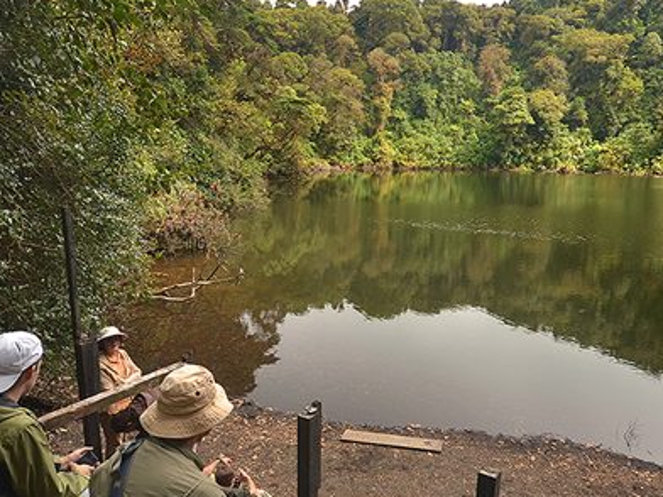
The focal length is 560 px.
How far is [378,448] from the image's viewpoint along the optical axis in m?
6.81

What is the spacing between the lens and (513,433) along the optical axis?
8009 millimetres

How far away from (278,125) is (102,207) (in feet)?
82.9

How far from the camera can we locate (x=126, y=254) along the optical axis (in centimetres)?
742

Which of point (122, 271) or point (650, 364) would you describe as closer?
point (122, 271)

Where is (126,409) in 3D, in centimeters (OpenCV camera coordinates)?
(-162, 128, 447)

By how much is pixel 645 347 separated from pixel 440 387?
16.7 ft

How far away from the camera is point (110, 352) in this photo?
5035 mm

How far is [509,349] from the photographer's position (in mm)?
11461

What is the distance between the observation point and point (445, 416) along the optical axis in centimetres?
853

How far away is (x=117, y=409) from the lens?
15.1ft

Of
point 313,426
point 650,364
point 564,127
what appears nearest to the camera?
point 313,426

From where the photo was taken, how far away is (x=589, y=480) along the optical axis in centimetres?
621

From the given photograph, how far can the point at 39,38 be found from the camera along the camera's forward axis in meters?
4.86

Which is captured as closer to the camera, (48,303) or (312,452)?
(312,452)

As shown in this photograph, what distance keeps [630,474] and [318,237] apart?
618 inches

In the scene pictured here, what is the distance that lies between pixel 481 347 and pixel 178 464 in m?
10.3

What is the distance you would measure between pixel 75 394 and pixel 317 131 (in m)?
39.6

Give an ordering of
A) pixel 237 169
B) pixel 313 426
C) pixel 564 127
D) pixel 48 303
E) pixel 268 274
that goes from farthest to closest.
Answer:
pixel 564 127
pixel 237 169
pixel 268 274
pixel 48 303
pixel 313 426

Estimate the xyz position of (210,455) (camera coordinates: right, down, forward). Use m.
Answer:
(-1.37, 2.37, 6.37)

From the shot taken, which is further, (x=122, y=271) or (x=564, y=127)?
(x=564, y=127)

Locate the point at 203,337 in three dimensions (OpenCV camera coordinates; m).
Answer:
(-2.46, 1.74, 10.95)

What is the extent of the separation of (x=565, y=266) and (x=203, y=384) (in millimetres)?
17479
